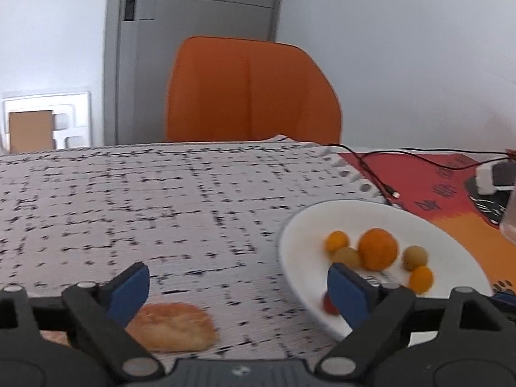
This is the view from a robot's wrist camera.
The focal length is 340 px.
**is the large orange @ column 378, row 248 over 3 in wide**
No.

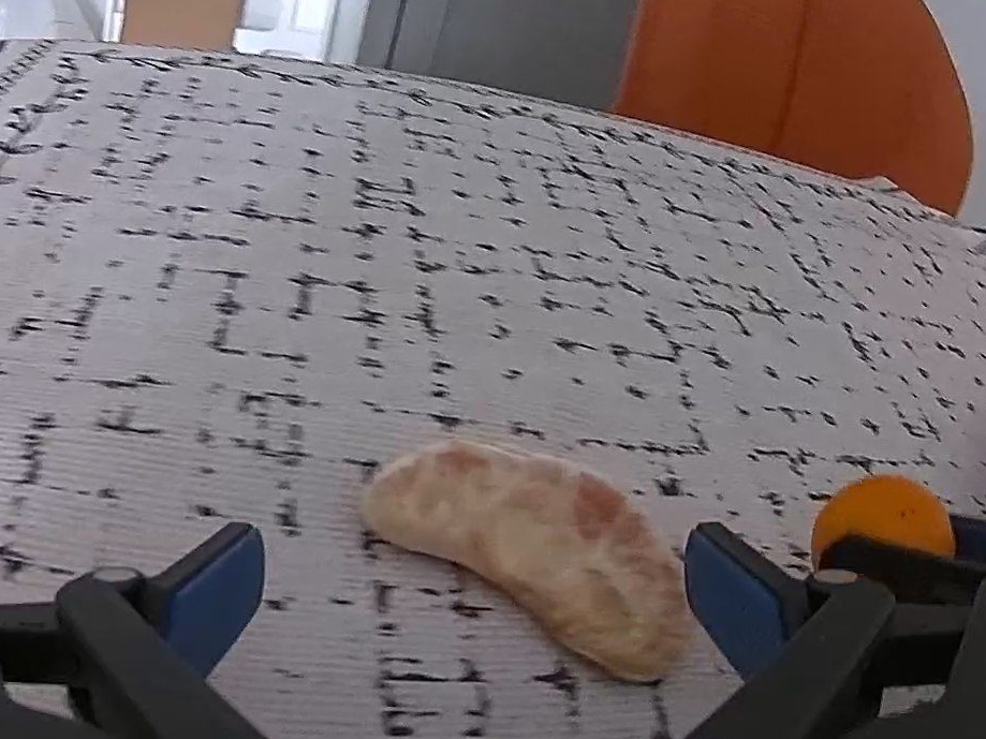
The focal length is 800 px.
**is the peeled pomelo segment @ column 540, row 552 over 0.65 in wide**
Yes.

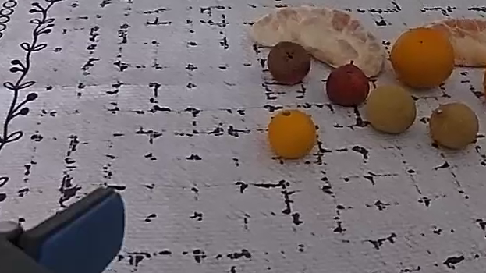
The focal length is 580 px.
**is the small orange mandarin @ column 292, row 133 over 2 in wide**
No.

